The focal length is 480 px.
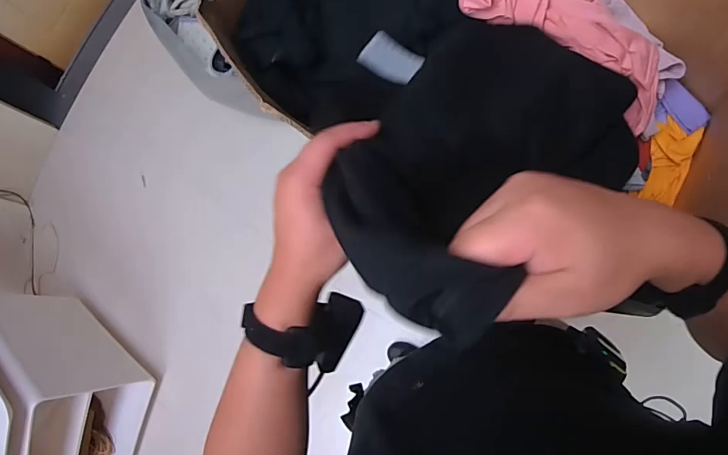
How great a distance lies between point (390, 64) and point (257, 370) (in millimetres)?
390

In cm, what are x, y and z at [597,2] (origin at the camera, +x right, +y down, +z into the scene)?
(32.7, -32.5, 57.3)

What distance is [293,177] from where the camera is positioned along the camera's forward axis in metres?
0.345

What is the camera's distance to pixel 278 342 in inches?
14.17

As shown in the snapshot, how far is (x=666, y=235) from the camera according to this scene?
20.8cm

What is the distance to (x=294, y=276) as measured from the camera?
0.352 meters

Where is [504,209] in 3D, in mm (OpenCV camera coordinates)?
(63, -8, 209)

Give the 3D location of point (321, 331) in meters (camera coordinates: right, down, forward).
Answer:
(-0.039, 0.089, 0.403)

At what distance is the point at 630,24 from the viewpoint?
62.8 cm

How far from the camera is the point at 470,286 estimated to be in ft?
0.671

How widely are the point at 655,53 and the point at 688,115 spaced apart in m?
0.187

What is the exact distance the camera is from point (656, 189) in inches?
29.05

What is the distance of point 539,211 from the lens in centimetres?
20.0

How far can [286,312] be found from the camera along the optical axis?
0.356 m
